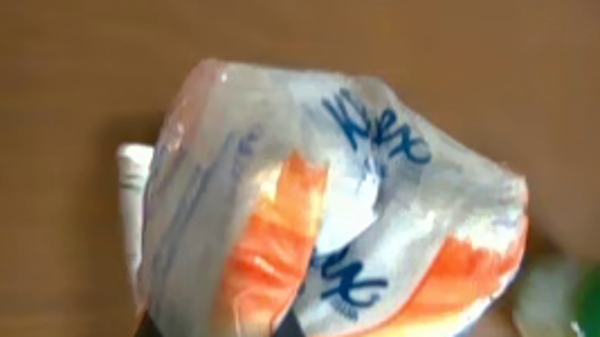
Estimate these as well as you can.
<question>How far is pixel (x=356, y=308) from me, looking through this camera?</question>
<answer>10.3 cm.</answer>
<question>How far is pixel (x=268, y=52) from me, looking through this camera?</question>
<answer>45.7 cm.</answer>
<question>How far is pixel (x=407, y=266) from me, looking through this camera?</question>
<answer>10.2 cm.</answer>
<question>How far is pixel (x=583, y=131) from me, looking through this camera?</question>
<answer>52.8 cm.</answer>
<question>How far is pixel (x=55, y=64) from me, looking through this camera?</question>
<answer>41.2 cm.</answer>
